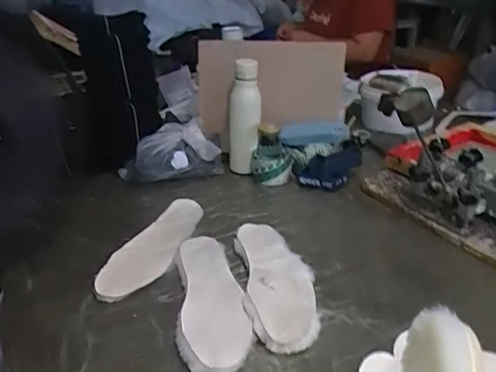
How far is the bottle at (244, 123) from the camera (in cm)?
98.3
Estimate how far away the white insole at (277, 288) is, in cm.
68.1
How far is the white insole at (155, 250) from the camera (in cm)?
76.4
